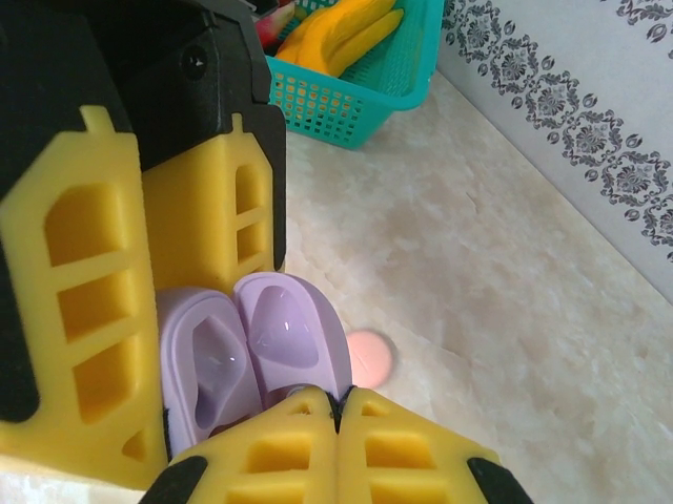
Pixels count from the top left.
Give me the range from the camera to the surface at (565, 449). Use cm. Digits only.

35.4

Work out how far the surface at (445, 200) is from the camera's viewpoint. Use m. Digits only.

0.451

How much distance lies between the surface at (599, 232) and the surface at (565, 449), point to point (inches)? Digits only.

10.2

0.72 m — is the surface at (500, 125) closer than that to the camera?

Yep

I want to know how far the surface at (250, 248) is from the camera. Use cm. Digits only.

9.5

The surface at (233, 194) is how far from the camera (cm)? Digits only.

8.4

